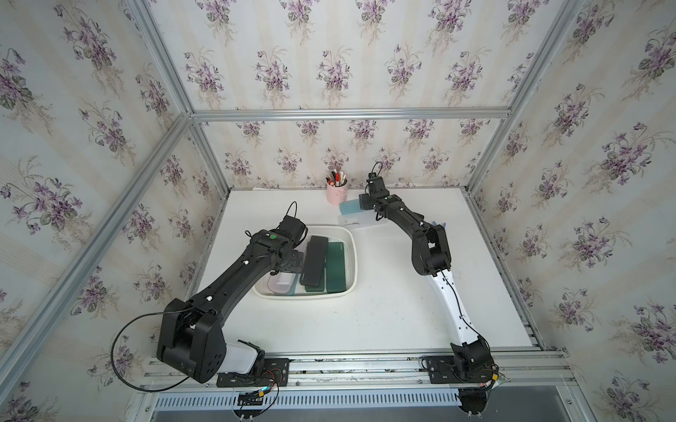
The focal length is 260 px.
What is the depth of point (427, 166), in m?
1.20
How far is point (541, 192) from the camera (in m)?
0.87
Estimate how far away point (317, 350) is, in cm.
78.7
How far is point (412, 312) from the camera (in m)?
0.86
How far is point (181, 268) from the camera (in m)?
0.93
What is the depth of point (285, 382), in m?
0.72
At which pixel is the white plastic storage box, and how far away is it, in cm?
(329, 253), 99.3 cm
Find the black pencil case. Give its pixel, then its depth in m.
(314, 257), 0.961 m
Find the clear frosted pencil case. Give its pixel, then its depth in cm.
(279, 283), 87.0 cm
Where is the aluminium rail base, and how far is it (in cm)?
(326, 381), 73.5 cm
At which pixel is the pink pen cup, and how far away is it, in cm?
(336, 195), 111.6 cm
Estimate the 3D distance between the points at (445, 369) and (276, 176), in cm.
98.8
